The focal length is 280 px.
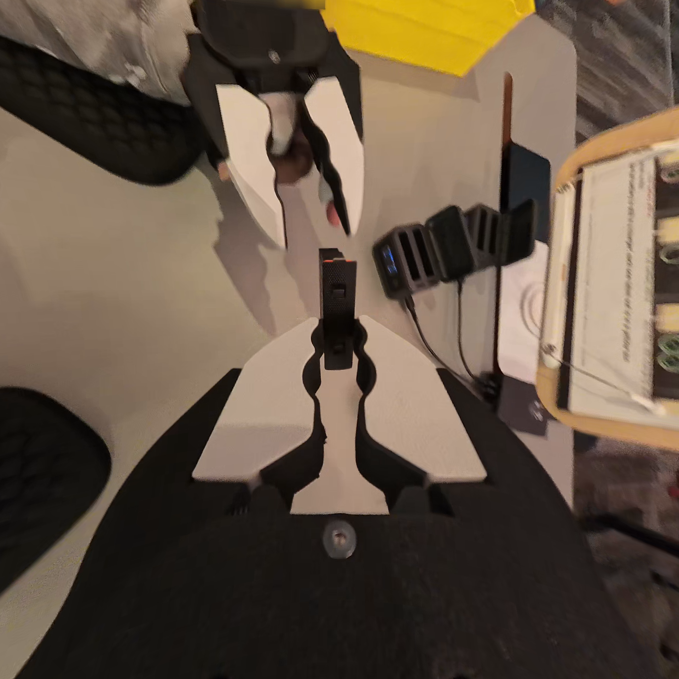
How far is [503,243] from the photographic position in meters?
0.368

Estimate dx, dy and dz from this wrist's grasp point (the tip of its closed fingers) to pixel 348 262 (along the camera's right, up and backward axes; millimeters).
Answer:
(4, 24, 25)

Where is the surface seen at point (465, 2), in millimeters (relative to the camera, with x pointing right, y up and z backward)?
(143, 381, -322)

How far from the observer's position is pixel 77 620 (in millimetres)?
44

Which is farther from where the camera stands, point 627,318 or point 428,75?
point 428,75

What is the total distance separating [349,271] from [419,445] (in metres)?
0.077

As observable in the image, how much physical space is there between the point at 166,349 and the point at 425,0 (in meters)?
0.467

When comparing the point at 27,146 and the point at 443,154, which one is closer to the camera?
the point at 27,146

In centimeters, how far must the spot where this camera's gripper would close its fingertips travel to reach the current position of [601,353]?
29.1

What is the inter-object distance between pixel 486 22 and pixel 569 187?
232 mm

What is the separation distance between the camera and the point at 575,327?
0.297m

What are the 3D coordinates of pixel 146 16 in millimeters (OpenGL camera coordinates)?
(-137, 229, -202)

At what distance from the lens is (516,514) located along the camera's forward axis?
2.23 inches

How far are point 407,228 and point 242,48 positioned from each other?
206mm

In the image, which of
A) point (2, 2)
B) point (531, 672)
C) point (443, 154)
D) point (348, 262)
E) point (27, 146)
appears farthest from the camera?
point (443, 154)

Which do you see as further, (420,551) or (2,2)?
(2,2)

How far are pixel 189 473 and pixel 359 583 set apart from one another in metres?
0.042

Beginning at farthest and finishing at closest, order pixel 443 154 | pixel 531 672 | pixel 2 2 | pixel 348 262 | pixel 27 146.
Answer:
pixel 443 154 → pixel 27 146 → pixel 2 2 → pixel 348 262 → pixel 531 672

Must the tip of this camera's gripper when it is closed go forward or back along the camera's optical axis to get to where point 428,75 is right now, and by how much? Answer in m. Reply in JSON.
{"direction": "forward", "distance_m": 0.264}

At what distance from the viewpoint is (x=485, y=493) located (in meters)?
0.060

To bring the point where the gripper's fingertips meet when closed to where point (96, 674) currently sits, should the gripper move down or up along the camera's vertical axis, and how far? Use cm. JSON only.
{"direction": "down", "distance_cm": 5.2}

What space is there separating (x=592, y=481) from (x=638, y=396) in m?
1.763

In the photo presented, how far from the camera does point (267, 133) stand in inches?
6.52

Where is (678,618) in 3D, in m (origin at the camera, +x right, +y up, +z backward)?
(1.992, -1.643, -1.676)

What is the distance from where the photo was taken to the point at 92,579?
0.157 feet

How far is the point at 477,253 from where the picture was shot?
350 mm

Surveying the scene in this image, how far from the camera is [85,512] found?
232 millimetres
